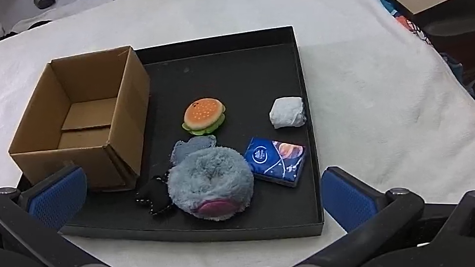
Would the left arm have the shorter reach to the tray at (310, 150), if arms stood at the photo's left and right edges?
No.
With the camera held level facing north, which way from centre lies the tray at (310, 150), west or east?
East.
